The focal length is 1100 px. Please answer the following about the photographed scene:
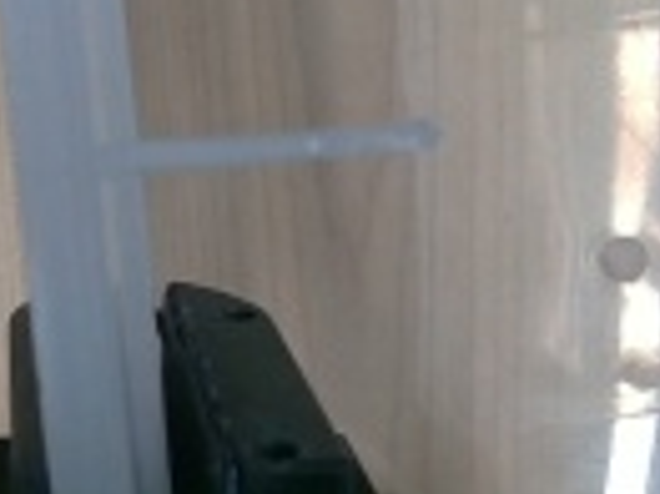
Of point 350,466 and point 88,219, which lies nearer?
point 88,219

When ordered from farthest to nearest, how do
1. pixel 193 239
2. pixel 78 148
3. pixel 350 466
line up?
pixel 193 239, pixel 350 466, pixel 78 148

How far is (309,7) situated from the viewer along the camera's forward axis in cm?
15.6

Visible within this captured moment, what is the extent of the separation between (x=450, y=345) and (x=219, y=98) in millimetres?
48

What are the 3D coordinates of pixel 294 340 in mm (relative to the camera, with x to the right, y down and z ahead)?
(-5, 13, 159)

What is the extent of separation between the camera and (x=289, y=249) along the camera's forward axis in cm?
15.8

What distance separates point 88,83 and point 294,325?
0.346ft

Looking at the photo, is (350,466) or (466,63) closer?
(350,466)

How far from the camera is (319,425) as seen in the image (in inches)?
3.25

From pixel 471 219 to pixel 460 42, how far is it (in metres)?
0.024

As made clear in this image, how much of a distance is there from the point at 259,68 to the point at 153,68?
1.5 centimetres

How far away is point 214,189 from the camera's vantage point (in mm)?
155

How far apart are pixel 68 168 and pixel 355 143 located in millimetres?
103

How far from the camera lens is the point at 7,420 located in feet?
0.495

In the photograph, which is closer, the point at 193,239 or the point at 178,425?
the point at 178,425

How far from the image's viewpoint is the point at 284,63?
0.510 ft

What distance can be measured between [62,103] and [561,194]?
0.389ft

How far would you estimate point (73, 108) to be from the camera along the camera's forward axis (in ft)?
0.184

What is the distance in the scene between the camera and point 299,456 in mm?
78

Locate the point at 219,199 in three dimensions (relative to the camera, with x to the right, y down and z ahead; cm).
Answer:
(-1.6, -0.7, 15.5)

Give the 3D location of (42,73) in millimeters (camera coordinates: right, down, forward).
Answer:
(-15, -9, 55)

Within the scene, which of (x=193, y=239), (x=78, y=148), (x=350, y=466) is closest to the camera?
(x=78, y=148)

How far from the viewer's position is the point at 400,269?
162 millimetres
